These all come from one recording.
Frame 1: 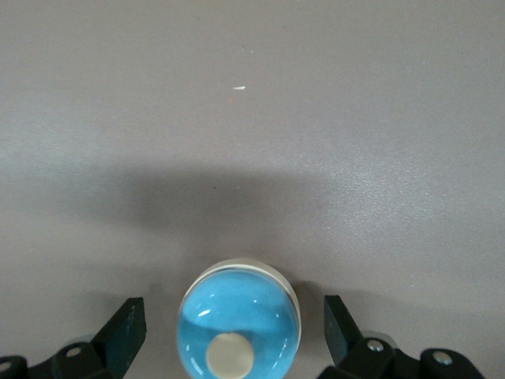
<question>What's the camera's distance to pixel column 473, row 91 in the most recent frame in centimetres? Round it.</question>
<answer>16 cm.</answer>
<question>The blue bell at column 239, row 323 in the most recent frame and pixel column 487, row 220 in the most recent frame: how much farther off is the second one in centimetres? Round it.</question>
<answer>2 cm.</answer>
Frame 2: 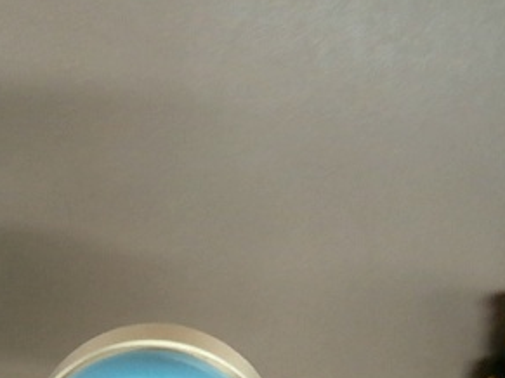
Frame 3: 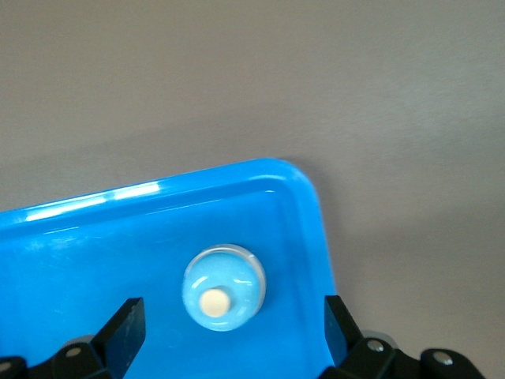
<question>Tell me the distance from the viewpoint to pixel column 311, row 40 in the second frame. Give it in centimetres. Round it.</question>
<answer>31 cm.</answer>
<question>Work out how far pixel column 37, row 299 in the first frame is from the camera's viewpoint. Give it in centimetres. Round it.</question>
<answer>17 cm.</answer>
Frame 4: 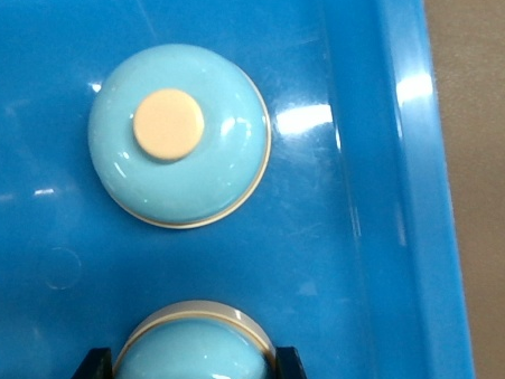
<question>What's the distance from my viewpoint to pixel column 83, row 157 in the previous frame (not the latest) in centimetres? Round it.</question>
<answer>26 cm.</answer>
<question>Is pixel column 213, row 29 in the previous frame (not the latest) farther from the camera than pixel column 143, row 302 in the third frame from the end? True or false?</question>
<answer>False.</answer>
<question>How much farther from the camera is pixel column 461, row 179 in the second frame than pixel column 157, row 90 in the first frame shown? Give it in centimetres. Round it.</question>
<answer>16 cm.</answer>
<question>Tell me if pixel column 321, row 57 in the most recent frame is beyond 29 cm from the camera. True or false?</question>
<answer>False.</answer>
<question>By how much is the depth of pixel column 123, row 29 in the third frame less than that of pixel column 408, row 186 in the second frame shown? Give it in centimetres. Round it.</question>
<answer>8 cm.</answer>
